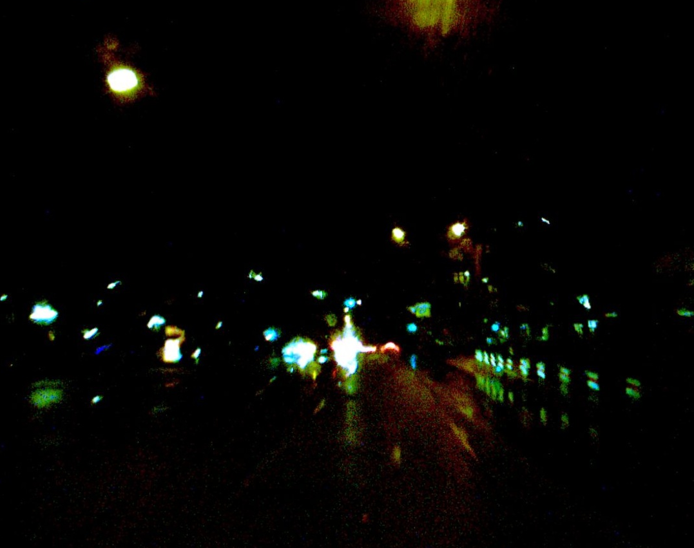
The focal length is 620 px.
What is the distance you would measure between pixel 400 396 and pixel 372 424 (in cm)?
461

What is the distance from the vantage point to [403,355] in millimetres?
57263

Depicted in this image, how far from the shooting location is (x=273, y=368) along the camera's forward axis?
66604 mm

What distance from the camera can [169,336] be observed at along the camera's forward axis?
47.7 meters

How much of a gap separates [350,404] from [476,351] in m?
18.6

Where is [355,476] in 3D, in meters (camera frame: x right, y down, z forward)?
(0.09, 2.07, 6.32)

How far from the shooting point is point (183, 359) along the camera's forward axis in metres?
47.9

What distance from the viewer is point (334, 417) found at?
36.2 ft

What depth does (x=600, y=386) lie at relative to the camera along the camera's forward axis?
40.3 ft

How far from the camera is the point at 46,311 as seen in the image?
31803mm

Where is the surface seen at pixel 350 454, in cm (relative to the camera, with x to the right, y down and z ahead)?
(5, 214, 739)

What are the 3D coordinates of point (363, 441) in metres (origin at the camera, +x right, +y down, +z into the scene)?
(0.22, 2.19, 8.13)

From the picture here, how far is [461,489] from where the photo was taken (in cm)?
561

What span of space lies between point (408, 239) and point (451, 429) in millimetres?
48972

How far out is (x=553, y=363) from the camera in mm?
14496
